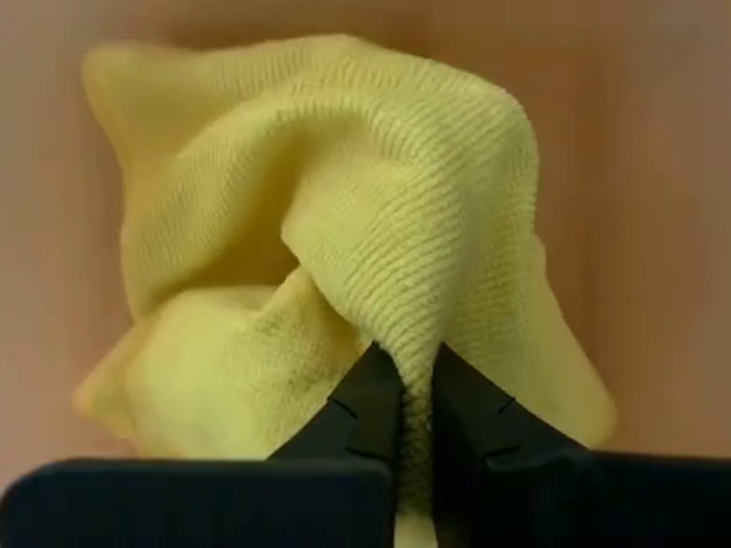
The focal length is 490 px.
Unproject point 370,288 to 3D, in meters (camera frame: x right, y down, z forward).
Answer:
(0.001, 0.003, 0.097)

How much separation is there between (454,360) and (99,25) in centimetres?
16.9

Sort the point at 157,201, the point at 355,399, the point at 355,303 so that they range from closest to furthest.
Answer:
the point at 355,399
the point at 355,303
the point at 157,201

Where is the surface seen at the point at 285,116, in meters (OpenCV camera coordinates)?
(-0.019, -0.037, 0.116)

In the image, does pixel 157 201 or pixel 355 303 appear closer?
pixel 355 303

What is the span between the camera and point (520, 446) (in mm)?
62

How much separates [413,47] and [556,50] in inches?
1.97

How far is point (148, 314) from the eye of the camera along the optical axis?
0.15 metres

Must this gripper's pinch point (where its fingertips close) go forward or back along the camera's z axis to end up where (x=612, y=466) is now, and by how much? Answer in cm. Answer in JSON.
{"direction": "back", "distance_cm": 7.3}

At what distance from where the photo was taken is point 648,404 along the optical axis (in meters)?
0.18

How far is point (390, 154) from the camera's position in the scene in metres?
0.10

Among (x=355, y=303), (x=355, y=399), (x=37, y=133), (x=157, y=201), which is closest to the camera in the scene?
(x=355, y=399)

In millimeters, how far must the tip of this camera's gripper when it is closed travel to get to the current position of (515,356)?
28

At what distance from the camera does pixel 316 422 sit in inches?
2.64

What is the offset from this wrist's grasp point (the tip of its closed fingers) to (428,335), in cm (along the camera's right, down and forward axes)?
(0.2, -0.8, -1.6)

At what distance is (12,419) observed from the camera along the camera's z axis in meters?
0.18

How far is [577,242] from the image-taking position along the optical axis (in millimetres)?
173

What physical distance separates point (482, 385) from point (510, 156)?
0.180ft

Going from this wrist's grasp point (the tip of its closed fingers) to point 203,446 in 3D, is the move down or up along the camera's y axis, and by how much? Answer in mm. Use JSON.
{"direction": "down", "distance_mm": 24}

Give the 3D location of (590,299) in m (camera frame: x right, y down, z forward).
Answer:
(0.080, 0.009, 0.177)

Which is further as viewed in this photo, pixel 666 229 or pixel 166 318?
pixel 666 229

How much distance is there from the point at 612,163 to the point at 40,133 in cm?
20.2

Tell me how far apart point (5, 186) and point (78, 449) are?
0.10 m

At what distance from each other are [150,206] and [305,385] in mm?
71

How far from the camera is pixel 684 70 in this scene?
0.17m

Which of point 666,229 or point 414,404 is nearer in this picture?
point 414,404

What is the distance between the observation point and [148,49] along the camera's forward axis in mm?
147
